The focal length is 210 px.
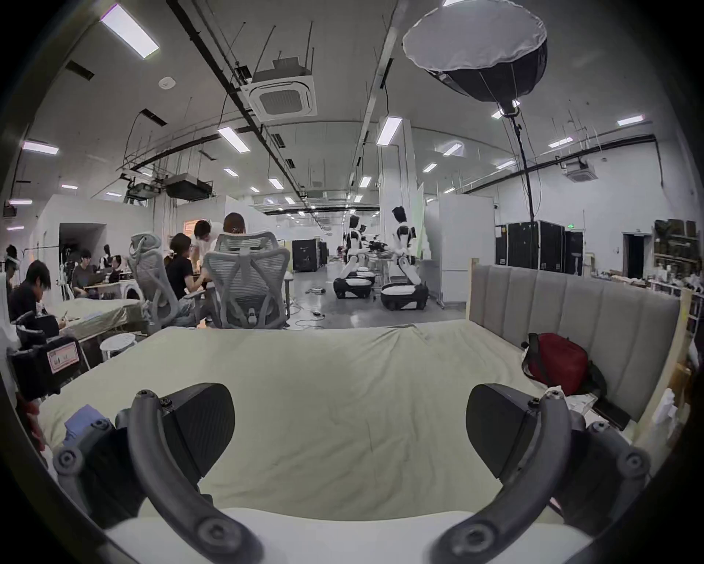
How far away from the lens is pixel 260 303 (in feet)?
4.033

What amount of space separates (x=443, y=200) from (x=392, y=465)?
3.244m

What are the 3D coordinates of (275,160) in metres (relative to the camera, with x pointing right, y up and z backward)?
(-2.176, 3.483, -5.070)

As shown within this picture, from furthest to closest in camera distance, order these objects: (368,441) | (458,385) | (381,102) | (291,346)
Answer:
(381,102) > (291,346) > (458,385) > (368,441)

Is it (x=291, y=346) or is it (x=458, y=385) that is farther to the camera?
(x=291, y=346)

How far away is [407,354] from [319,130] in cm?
670.6

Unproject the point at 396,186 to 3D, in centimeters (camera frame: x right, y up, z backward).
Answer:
(131.2, 280.6, -560.0)

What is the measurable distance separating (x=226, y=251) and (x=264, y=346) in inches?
21.98

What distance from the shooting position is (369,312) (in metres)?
3.024

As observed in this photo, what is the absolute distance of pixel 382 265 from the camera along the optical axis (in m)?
4.037

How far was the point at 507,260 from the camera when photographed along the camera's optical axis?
3.620 metres

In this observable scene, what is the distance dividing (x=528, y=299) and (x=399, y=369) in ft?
2.020

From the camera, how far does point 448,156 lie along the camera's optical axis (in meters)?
5.757

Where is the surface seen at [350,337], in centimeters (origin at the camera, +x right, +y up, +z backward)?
(-0.6, -27.1, -101.3)

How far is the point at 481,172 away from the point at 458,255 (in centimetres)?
555.3

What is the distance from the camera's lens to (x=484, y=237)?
9.304ft

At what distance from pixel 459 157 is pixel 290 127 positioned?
5606 mm

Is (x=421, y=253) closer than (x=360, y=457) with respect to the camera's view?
No

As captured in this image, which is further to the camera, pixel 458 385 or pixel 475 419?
pixel 458 385

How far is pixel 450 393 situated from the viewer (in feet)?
1.740

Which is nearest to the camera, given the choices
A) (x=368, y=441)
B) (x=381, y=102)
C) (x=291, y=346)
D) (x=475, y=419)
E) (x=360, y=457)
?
(x=475, y=419)

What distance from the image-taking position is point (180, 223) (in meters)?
5.401

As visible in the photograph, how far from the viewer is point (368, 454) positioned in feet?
1.159
